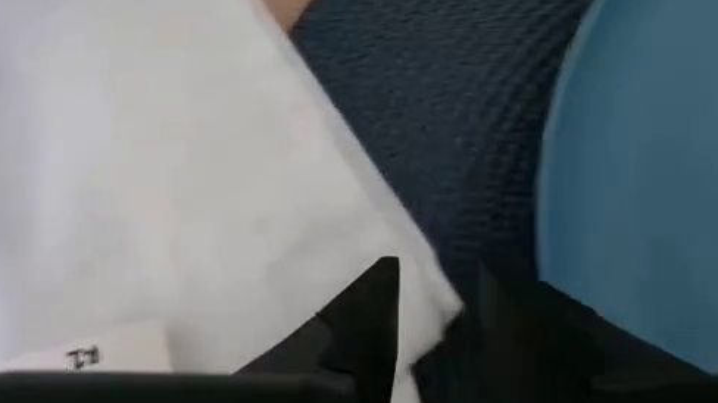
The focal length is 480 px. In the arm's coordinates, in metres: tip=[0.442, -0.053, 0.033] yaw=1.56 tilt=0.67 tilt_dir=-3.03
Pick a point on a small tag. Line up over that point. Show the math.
Small tag: at (130, 349)
Where the gripper would land: (441, 292)
Error right in the image ≈ -0.083 m
Error up in the image ≈ -0.016 m
Image right, in the arm's axes = (cos(yaw), sin(yaw)) = (cos(1.56), sin(1.56)) = (0.011, 1.000)
Image up, in the arm's axes = (-sin(yaw), cos(yaw)) = (-1.000, 0.011)
Move = error right · image right + error up · image up = -0.083 · (0.011, 1.000) + (-0.016) · (-1.000, 0.011) = (0.015, -0.083) m
Target = tip + move = (0.442, -0.053) + (0.015, -0.083) = (0.457, -0.136) m
Length of the move = √(0.015² + (-0.083)²) = 0.084 m
Lined up before the move (within 0.02 m)? 0.084 ≥ 0.02, so no
